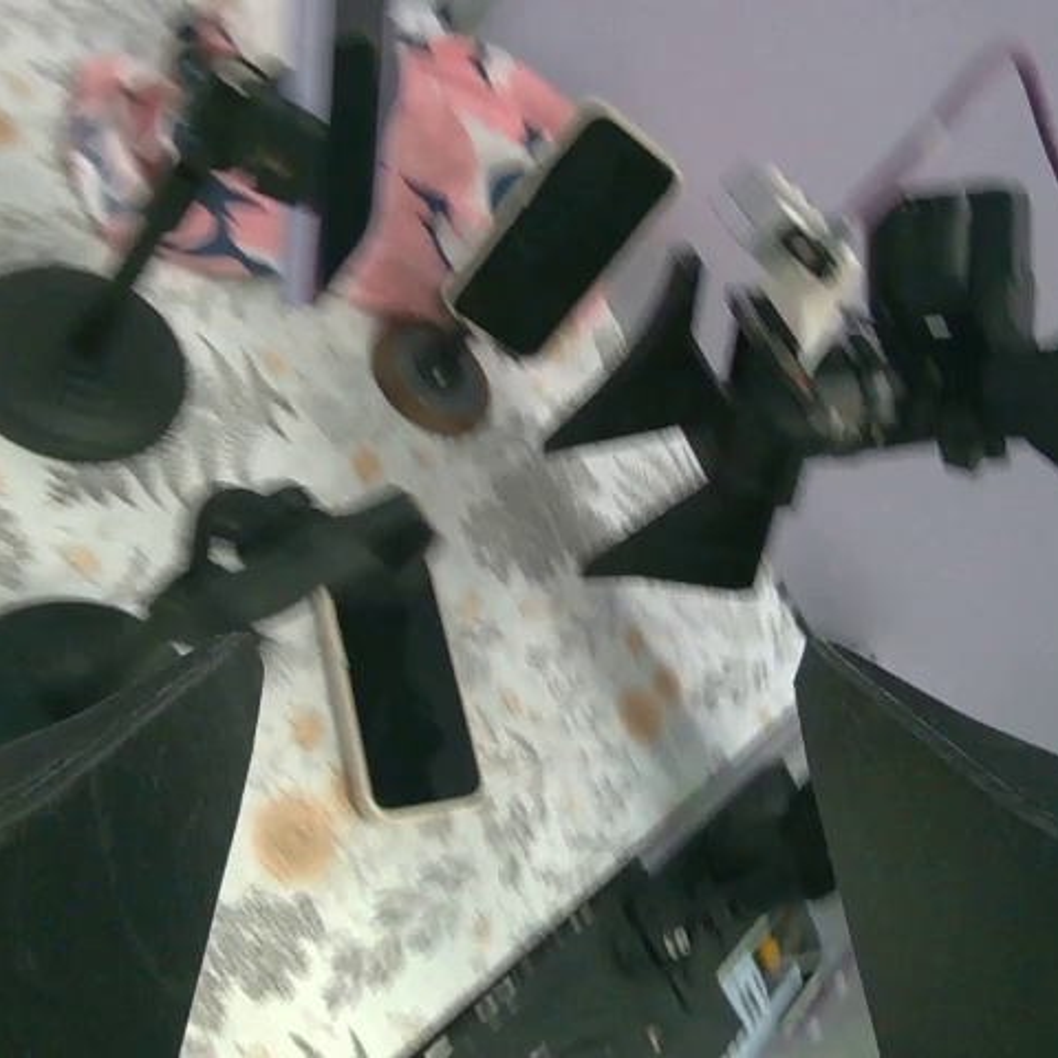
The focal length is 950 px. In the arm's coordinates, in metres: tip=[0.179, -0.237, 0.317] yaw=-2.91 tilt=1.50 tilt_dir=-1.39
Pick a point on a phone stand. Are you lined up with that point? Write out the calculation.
Phone stand: pixel (58, 651)
Spot straight below the gripper: (27, 962)
Offset right in the image ≈ -0.026 m (as if seen from straight overhead; perspective puts the point's pixel right of the landing spot)
Offset up in the image ≈ 0.115 m
Image right, in the arm's axes = (cos(yaw), sin(yaw)) = (cos(-2.91), sin(-2.91)) = (-0.973, -0.230)
Image up, in the arm's axes = (-sin(yaw), cos(yaw)) = (0.230, -0.973)
Move = offset right × image right + offset up × image up = -0.026 × (-0.973, -0.230) + 0.115 × (0.230, -0.973) = (0.052, -0.106) m
Target = tip + move = (0.179, -0.237) + (0.052, -0.106) = (0.231, -0.343) m
Length of the move = √(0.052² + (-0.106)²) = 0.118 m
Lined up (within 0.02 m)? 0.118 ≥ 0.02, so no
